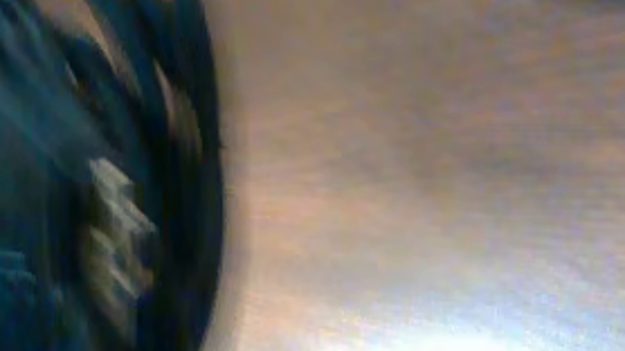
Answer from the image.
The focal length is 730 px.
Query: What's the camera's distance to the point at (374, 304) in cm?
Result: That's 28.8 cm.
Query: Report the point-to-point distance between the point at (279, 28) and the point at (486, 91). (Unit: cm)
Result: About 11.9 cm, straight-line.
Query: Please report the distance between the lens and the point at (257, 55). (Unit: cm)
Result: Its depth is about 34.6 cm.
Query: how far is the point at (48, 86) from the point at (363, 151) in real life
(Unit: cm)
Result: I get 15.7 cm.
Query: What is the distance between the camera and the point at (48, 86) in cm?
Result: Approximately 15.4 cm.
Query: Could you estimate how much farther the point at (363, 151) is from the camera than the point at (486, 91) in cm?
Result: 4.7 cm, approximately.
